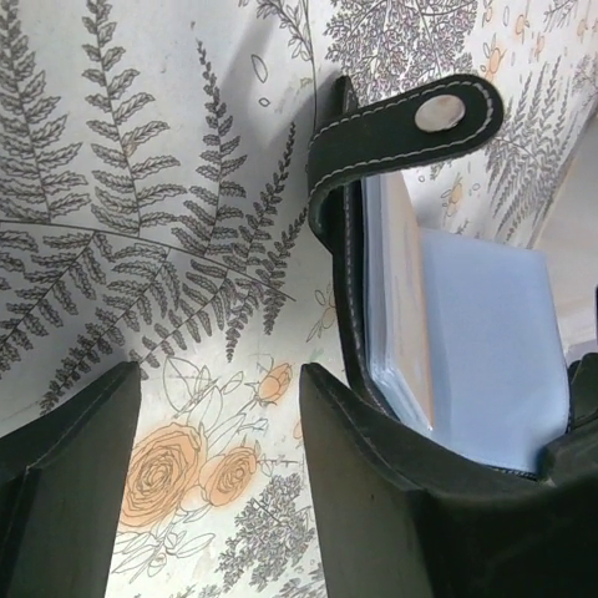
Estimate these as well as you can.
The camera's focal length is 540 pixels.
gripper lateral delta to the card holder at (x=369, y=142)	right 37 millimeters
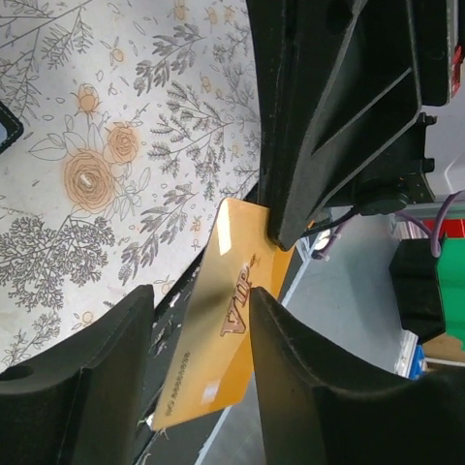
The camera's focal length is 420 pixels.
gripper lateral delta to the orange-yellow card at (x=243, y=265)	right 15 millimeters
